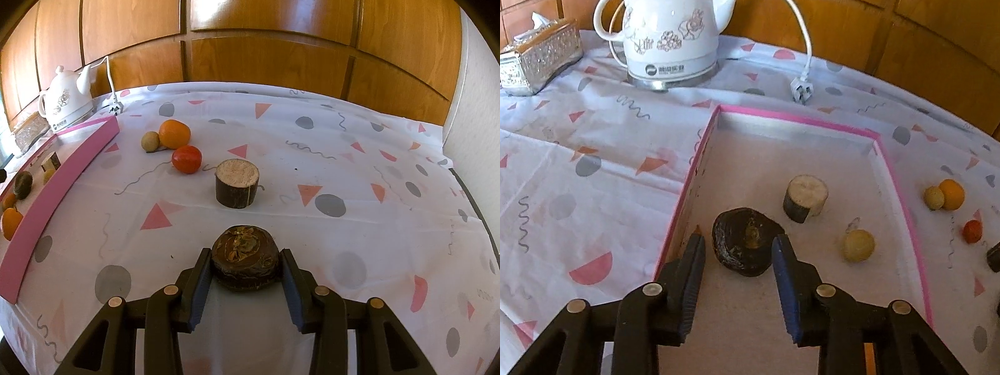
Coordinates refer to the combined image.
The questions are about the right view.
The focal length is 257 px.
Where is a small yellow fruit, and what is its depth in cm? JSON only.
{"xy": [858, 246], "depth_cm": 17.0}
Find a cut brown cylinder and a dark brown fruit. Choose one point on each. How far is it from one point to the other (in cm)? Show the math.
Cut brown cylinder: at (805, 197), depth ≈ 19.2 cm
Dark brown fruit: at (746, 247), depth ≈ 15.6 cm
Offset in the image plane ≈ 5.5 cm
Depth offset = 19.2 - 15.6 = 3.6 cm
Distance = √(offset in the image plane² + depth offset²) = √(5.5² + 3.6²) = 6.6 cm
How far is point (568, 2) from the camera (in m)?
0.44
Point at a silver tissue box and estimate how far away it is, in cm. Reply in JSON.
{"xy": [536, 58], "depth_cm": 31.5}
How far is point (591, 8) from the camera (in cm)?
44.8
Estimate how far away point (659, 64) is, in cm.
31.7
